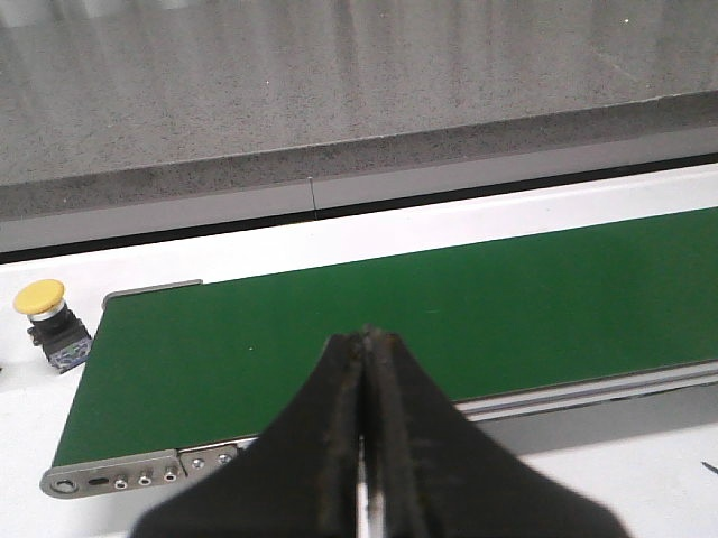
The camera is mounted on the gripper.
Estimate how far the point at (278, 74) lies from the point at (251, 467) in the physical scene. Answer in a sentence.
The distance of the point at (251, 467) from the point at (278, 74) is about 71.4 cm.
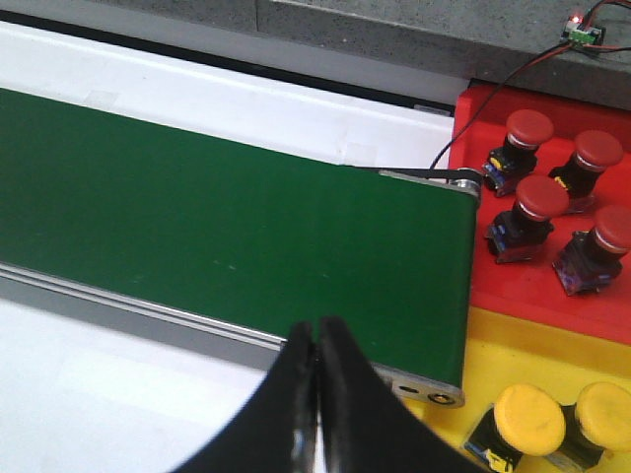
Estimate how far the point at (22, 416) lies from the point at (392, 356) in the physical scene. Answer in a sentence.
The distance of the point at (392, 356) from the point at (22, 416) is about 25.3 cm.
